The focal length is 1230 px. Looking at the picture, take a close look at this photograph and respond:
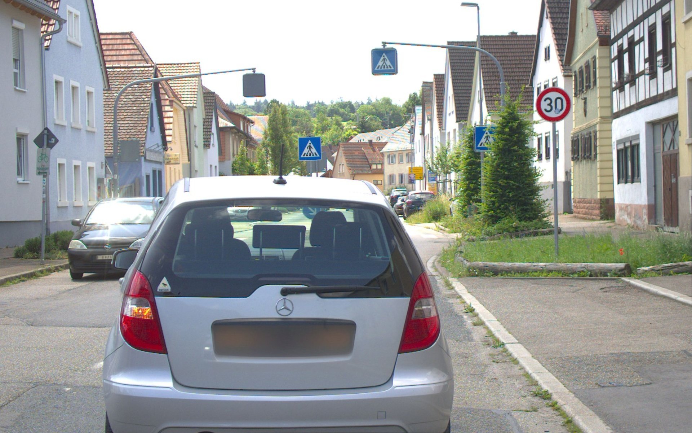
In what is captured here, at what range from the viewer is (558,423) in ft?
27.2

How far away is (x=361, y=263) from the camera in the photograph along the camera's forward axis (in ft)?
19.9

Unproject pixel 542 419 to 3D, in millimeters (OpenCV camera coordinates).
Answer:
(1349, 1391, 8364)

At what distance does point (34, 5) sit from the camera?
32.8 m

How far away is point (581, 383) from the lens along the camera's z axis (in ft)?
31.7

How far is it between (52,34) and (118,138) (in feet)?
49.3

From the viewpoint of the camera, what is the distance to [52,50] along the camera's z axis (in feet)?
116

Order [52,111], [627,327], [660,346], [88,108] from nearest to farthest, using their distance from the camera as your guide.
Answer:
1. [660,346]
2. [627,327]
3. [52,111]
4. [88,108]

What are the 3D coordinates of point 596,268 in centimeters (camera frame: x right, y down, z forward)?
(398, 88, 1945)

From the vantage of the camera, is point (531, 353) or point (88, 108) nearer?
point (531, 353)

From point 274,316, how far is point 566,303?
413 inches

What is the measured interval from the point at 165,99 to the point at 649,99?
2468 centimetres

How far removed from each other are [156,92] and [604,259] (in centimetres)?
3510

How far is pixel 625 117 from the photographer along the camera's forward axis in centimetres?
4343

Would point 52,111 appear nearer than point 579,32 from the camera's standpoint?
Yes

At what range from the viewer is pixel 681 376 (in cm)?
966

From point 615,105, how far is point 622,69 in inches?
50.1

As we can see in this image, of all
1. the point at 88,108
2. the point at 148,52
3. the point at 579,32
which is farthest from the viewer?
the point at 148,52

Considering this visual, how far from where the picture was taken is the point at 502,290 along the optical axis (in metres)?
18.3

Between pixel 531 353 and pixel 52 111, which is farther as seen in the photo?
pixel 52 111

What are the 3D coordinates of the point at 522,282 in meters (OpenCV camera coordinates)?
(2.81, 1.09, 19.39)

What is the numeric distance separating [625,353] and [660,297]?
5.63 metres

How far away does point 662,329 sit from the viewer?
12620mm
